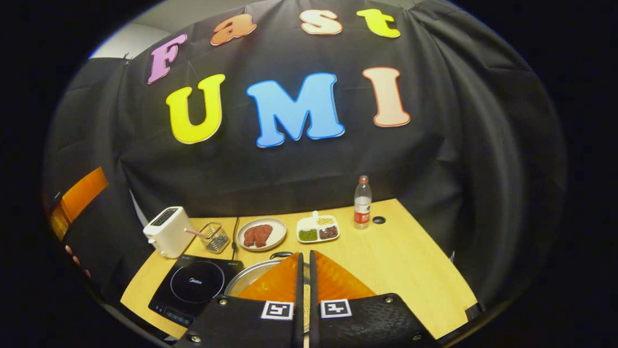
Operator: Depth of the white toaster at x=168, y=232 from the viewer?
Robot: 462 millimetres.
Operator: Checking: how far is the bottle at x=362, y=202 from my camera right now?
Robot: 587 millimetres.
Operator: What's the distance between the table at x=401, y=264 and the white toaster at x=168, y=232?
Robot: 805 millimetres.
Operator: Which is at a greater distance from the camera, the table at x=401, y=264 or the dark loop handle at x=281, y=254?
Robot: The dark loop handle.
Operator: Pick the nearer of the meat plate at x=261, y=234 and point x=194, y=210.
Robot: The meat plate at x=261, y=234.
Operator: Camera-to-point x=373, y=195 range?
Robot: 765 millimetres.
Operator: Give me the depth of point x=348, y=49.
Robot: 539 millimetres.
